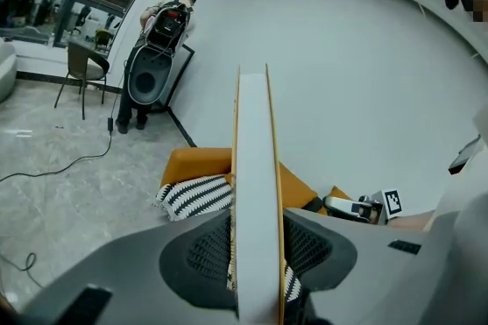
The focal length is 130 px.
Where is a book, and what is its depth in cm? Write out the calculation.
Position in the image: (256, 210)
Edge pixels: (231, 206), (282, 206)
Size in pixels = 282 - 231 = 51 px
Actual size ≈ 3.3 cm
Distance = focal length × actual size / size in pixels = 130 × 3.3 / 51 = 8.4 cm
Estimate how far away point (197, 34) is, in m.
1.585
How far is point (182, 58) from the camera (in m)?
1.512
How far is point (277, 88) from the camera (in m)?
1.089
